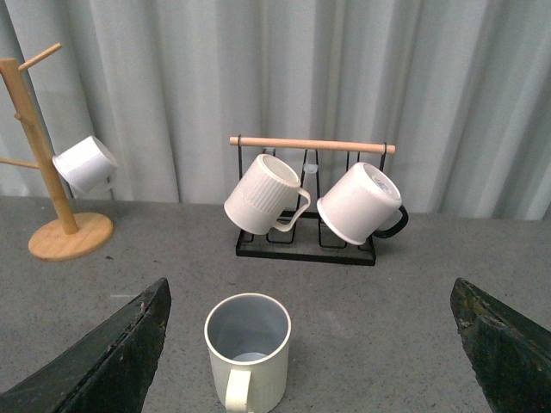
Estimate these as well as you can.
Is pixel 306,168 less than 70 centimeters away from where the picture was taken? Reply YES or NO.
YES

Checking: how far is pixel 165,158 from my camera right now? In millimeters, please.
Somewhere near 654 millimeters.

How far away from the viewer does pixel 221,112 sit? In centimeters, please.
Roughly 59.8 centimeters from the viewpoint.

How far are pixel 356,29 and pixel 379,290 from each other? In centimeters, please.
approx 41.8 centimeters

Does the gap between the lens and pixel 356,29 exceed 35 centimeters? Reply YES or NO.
YES

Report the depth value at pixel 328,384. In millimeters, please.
Maybe 372 millimeters.

